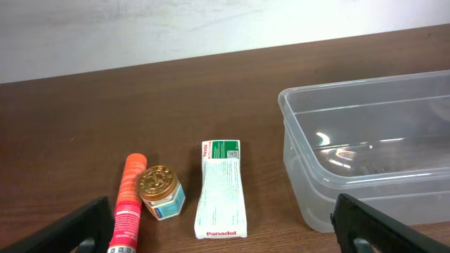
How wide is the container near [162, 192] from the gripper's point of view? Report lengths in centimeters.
The width across the container near [162, 192] works out to 4.0 cm.
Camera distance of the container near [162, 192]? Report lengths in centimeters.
The image puts the container near [162, 192] at a depth of 23.0 cm.
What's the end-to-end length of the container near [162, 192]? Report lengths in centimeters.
A ruler laid along the container near [162, 192] would read about 5.9 cm.
